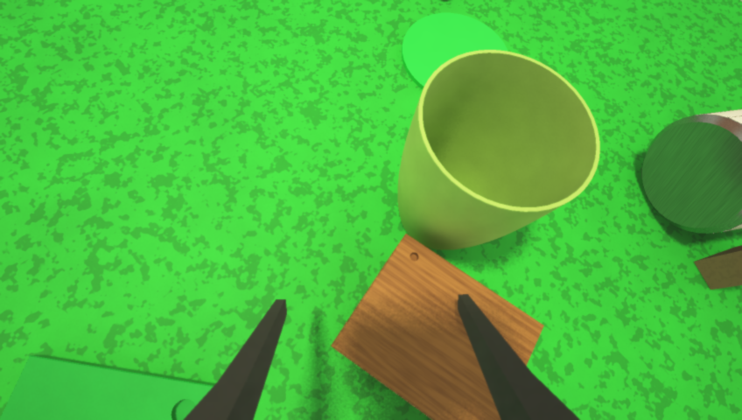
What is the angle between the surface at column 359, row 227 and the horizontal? 0 degrees.
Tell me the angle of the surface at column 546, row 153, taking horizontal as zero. 87 degrees.
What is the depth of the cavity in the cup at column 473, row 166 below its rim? 99 millimeters.
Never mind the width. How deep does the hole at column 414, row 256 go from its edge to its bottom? 4 millimeters.
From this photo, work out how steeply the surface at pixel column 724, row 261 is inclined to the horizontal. 90 degrees.
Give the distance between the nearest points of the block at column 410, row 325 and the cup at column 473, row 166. 9 millimeters.
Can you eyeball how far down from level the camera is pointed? 68 degrees.
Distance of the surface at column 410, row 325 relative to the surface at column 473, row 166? 114 millimeters.
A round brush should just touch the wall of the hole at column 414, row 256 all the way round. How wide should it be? 4 millimeters.
